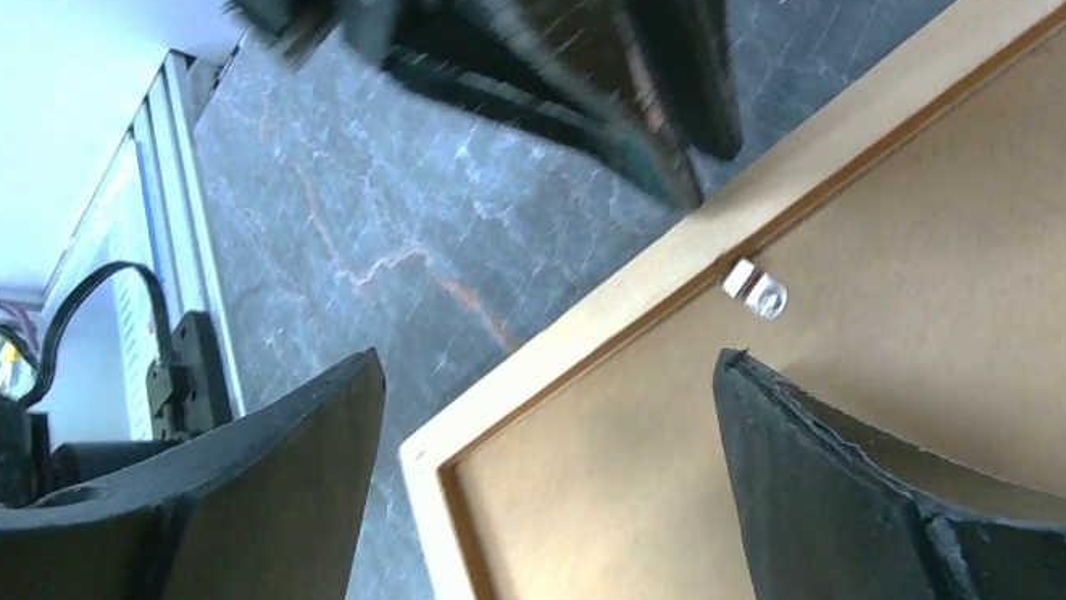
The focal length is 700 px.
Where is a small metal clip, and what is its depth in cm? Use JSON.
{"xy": [750, 284], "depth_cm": 16.8}
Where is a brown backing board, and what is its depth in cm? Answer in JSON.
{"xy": [574, 510], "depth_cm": 19.4}
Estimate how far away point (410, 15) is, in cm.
12.6
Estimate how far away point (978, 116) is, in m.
0.14
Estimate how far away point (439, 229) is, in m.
0.27
